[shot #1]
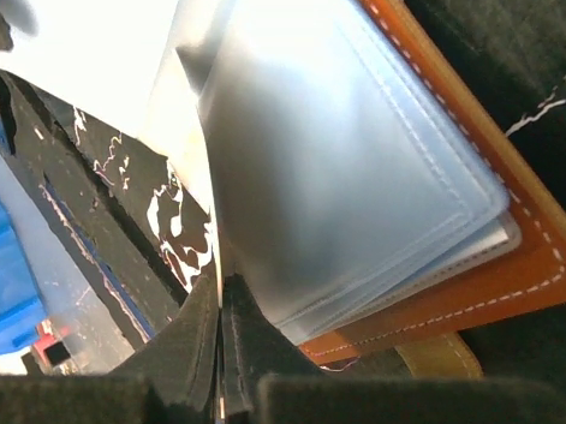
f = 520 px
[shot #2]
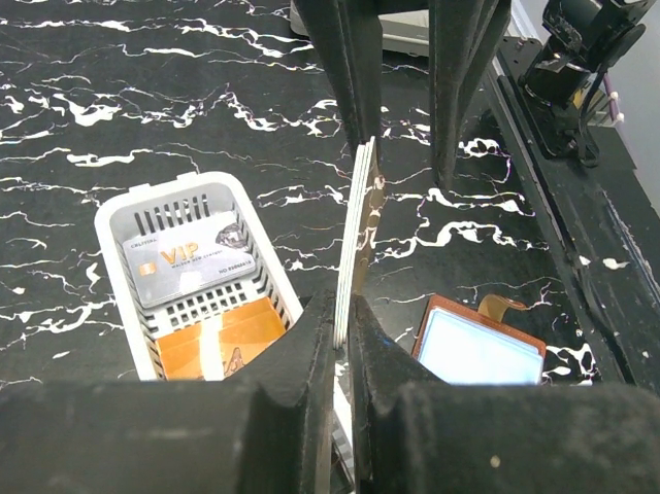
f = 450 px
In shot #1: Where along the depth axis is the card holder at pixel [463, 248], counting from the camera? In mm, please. 90 mm
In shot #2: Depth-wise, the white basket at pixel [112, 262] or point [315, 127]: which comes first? the white basket at pixel [112, 262]
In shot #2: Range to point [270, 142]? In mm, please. 428 mm
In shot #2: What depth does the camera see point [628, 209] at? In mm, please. 463 mm
